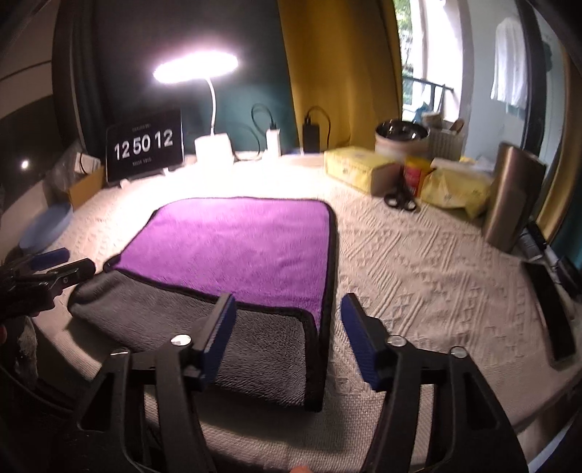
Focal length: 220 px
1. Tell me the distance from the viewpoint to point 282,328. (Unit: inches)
around 6.7 inches
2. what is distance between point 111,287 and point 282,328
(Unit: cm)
around 20.8 centimeters
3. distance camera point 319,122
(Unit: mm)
around 479 millimeters
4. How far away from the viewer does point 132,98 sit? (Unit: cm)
around 45.2 centimeters
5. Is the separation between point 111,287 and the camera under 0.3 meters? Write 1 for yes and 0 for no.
1
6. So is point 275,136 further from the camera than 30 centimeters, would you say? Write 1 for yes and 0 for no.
1
